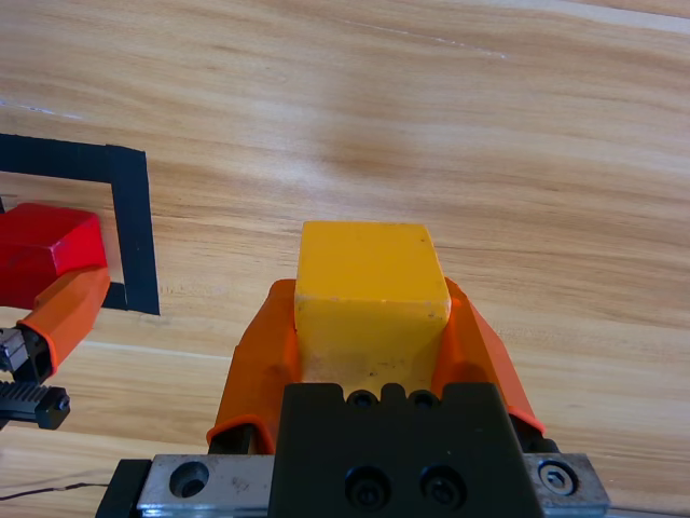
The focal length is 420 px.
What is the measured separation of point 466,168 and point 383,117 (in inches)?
1.96

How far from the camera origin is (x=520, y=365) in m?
0.275

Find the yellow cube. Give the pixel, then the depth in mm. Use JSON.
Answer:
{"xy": [369, 289], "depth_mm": 114}

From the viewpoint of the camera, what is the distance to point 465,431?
72mm

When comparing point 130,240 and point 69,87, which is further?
point 130,240

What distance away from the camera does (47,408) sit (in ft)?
0.530

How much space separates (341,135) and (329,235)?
3.65 inches

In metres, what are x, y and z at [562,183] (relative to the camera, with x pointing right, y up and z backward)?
(0.112, 0.043, -0.217)

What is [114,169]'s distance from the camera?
218 millimetres

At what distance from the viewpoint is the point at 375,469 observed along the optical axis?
0.217 ft

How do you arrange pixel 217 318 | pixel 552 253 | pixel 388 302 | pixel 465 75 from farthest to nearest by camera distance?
pixel 217 318, pixel 552 253, pixel 465 75, pixel 388 302

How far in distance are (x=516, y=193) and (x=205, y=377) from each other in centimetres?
22.6

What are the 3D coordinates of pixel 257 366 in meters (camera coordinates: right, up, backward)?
(-0.021, -0.023, -0.099)

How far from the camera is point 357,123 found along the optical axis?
0.205 m

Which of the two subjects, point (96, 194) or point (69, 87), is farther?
point (96, 194)

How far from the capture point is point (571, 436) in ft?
1.006

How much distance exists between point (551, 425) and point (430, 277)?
9.68 inches

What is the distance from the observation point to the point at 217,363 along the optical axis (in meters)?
0.280
